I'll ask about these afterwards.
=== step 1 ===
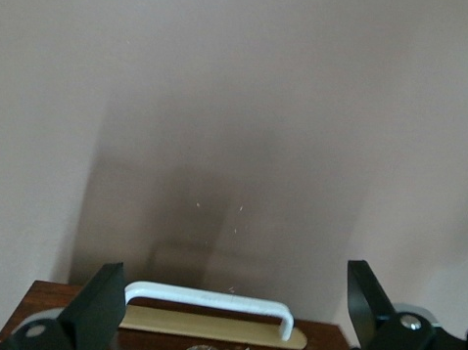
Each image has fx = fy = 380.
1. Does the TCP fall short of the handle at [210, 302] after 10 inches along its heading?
No.
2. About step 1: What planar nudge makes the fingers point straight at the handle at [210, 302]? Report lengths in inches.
1.3 inches to the left / 4.6 inches down.
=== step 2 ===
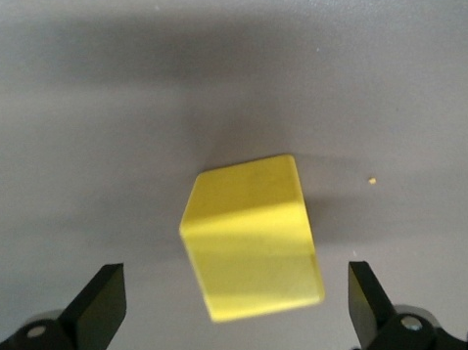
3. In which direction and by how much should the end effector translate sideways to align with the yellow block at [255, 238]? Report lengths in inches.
0.3 inches to the right.
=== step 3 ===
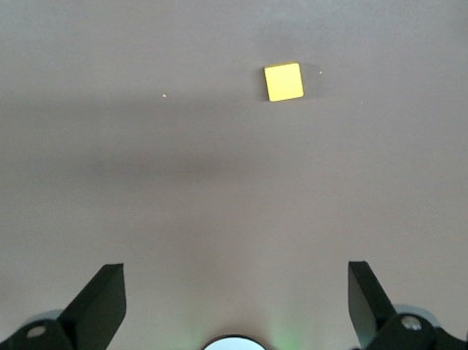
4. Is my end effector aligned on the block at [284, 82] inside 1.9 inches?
No.
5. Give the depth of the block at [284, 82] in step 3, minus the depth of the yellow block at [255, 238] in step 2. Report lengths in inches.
15.9 inches.
